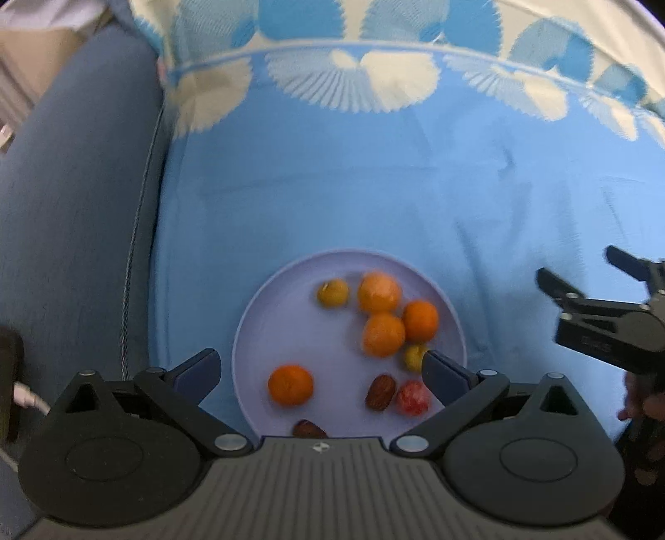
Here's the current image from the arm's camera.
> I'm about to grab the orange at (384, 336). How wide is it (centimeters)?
about 3.5 cm
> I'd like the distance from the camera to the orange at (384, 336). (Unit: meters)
about 0.242 m
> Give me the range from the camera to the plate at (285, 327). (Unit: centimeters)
about 26.9 cm
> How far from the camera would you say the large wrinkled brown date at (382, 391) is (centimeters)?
about 23.9 cm
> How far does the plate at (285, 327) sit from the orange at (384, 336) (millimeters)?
about 87 mm
